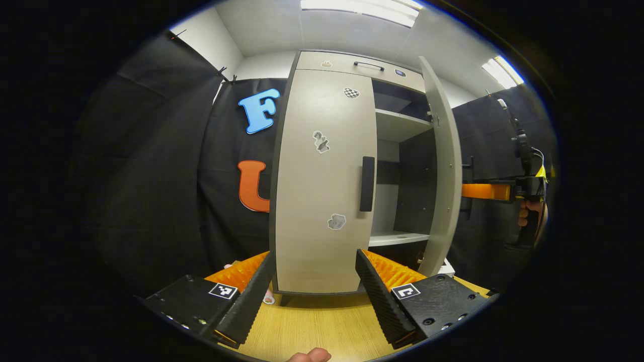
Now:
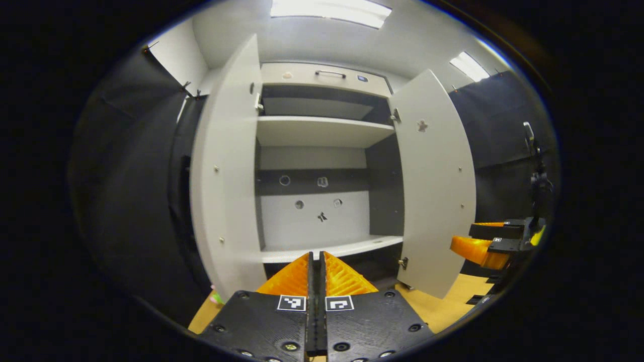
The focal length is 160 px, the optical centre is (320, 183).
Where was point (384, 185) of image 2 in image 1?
[415, 180]
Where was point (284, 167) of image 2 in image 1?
hidden
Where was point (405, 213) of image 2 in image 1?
[434, 211]
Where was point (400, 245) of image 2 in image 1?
[425, 243]
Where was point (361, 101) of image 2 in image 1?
[399, 95]
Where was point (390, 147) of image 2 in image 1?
[426, 142]
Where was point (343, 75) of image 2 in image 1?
[381, 68]
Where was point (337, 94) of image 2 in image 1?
[375, 86]
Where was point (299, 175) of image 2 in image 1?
hidden
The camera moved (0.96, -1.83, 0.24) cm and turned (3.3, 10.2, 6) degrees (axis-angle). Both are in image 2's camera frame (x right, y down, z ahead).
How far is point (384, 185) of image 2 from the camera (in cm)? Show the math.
Match in image 1: (415, 180)
Lens distortion: too large to triangulate
Estimated depth ≈ 57.9 cm
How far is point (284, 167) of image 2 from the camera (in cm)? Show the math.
Match in image 1: hidden, so can't triangulate
Estimated depth ≈ 62.6 cm
